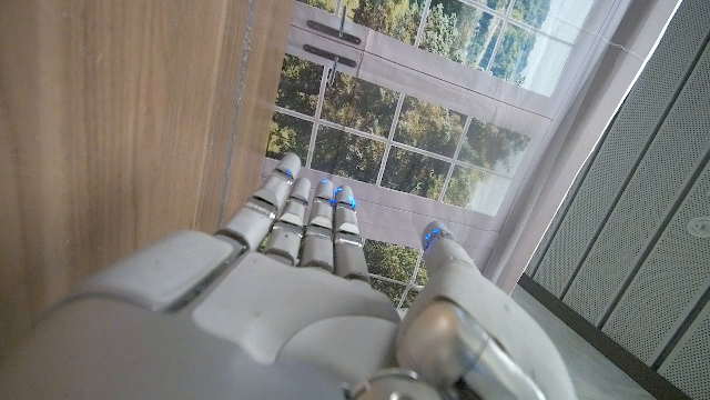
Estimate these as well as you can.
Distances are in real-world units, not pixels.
Euclidean distance the point at (x=466, y=109) to the point at (x=340, y=106) - 333 mm
real distance the point at (x=359, y=336) to the point at (x=139, y=243) - 244 mm
range to the point at (x=466, y=109) - 654 mm
excess range of the point at (x=139, y=243) relative to the point at (x=359, y=336) - 153 mm
farther-by the point at (x=340, y=106) vs the point at (x=170, y=171) - 379 mm
